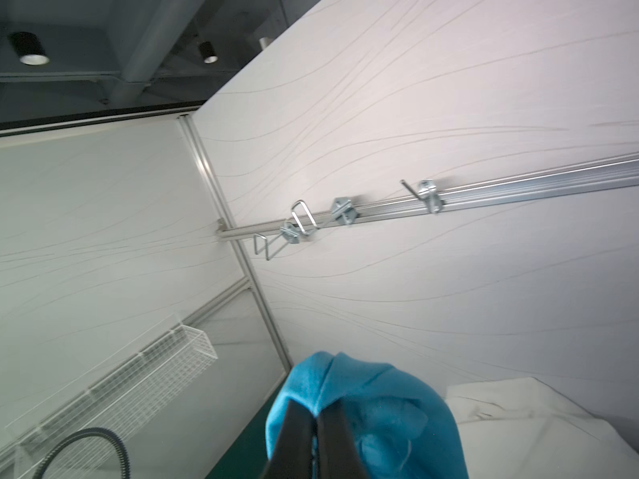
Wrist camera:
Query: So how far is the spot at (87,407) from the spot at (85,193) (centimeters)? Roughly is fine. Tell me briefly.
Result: About 47 cm, straight-line.
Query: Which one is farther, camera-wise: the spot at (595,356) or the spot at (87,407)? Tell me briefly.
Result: The farther one is the spot at (87,407).
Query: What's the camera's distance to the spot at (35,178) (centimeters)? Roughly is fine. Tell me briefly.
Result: 56 cm or so.
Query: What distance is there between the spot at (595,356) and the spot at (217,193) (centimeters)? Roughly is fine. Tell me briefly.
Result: I get 92 cm.
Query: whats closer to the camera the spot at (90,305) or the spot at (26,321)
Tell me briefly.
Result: The spot at (26,321) is in front.
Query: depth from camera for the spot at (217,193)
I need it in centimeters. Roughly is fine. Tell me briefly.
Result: Somewhere near 84 cm.
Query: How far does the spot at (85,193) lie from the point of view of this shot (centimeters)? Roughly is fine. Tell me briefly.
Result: Around 63 cm.
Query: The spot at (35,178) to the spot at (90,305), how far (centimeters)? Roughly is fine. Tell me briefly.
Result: I'd say 29 cm.
